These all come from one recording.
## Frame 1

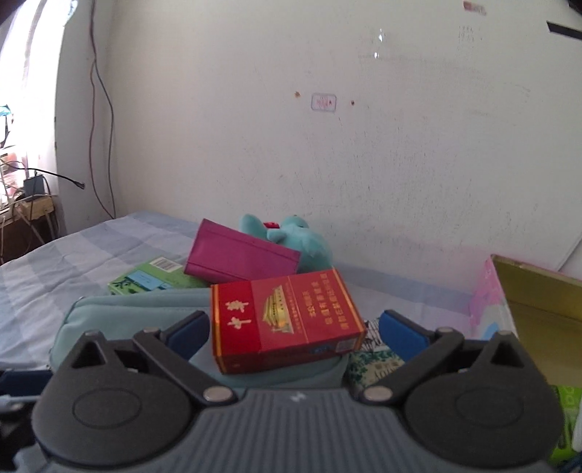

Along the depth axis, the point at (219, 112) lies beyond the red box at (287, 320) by 9 inches.
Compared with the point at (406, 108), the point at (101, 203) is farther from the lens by 11 inches.
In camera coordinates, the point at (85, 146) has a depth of 18 inches.
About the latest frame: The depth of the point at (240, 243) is 9 inches.
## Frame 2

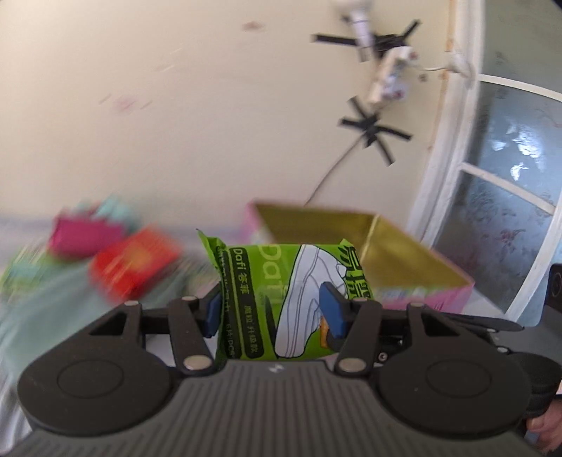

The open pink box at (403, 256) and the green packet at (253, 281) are 16 inches apart.
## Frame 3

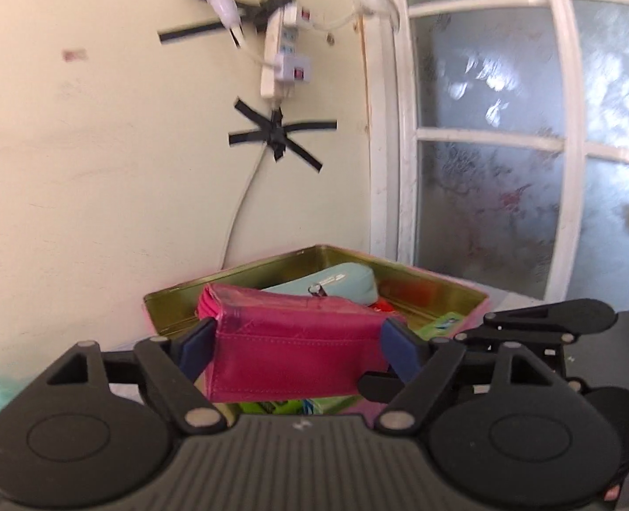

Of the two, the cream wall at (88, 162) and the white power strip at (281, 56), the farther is the white power strip.
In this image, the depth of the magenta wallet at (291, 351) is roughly 5 inches.
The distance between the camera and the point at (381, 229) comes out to 27 inches.
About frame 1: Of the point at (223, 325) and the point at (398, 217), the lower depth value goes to the point at (223, 325).
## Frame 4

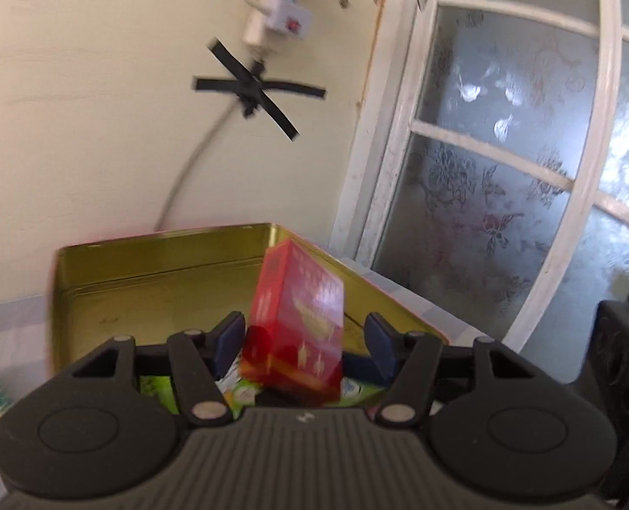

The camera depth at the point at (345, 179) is 23 inches.
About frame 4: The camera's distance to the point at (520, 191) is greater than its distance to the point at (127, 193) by 4 inches.
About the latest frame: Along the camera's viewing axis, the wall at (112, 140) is 11 inches out.
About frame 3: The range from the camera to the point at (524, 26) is 14 inches.
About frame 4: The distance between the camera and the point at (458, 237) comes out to 20 inches.
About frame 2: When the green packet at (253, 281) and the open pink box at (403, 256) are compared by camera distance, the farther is the open pink box.
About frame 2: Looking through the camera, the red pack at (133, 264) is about 9 inches away.
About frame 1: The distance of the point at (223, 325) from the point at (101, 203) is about 25 inches.
